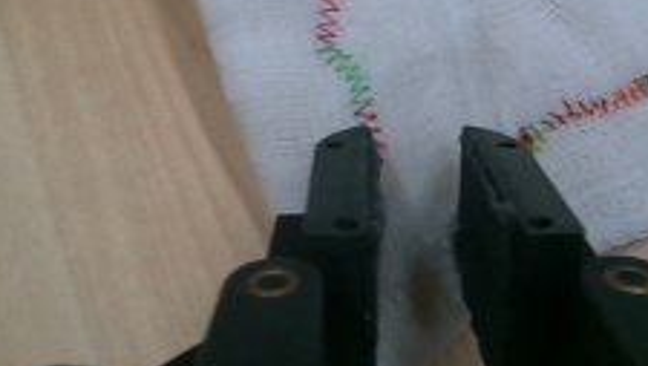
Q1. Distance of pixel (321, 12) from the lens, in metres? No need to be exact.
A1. 0.10 m

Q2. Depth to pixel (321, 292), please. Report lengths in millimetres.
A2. 66 mm

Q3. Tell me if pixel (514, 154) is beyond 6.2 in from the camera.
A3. no

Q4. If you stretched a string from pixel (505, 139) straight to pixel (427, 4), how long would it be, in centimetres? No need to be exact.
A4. 3 cm

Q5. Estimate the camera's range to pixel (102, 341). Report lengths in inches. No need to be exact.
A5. 4 in

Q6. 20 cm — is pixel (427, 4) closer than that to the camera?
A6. yes

